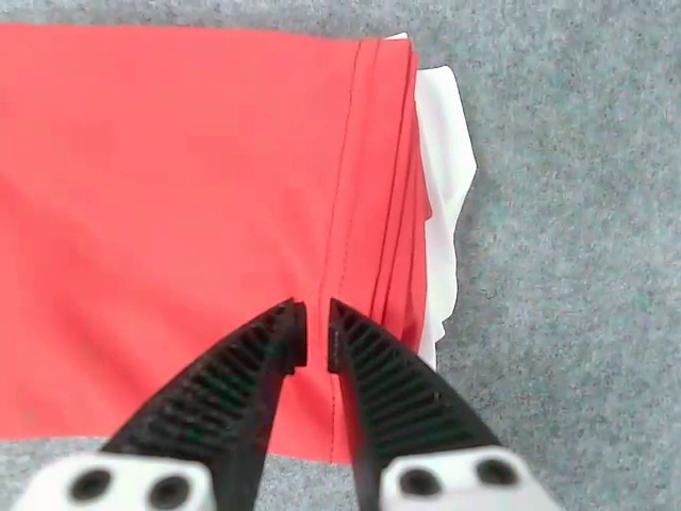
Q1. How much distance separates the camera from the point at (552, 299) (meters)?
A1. 0.22 meters

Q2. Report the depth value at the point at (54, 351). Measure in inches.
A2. 7 inches

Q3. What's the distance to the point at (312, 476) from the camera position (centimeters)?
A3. 23 centimeters

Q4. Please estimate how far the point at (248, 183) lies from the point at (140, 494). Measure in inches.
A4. 5 inches

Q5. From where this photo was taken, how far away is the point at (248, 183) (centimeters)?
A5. 17 centimeters

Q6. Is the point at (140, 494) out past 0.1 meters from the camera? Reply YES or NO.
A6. NO

